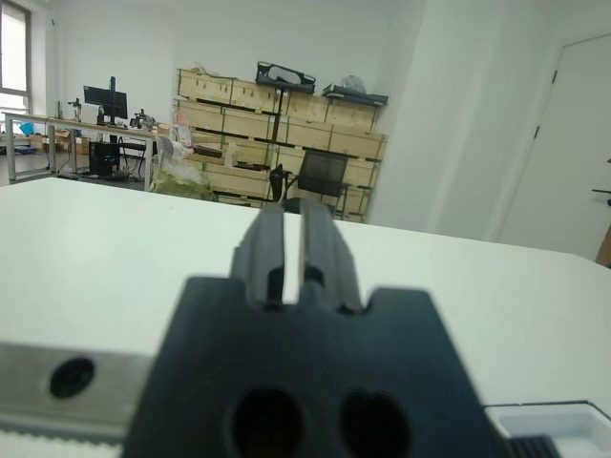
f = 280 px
Distance of the spot at pixel x=25, y=91 from the lens? No need to be exact.
approx. 3.7 metres
Find the depth of the spot at pixel x=193, y=162. No need to be exact.
approx. 2.7 metres
The spot at pixel x=450, y=164 — depth? No need to be exact.
approx. 2.5 metres
So how far away from us is the spot at pixel x=342, y=113 in this picture? No need to be exact.
approx. 2.9 metres
The spot at pixel x=197, y=240 vs the spot at pixel x=159, y=37, which is nearer the lens?
the spot at pixel x=197, y=240
So how far away from us is the spot at pixel x=404, y=191 in this picture? No need to be exact.
approx. 2.6 metres
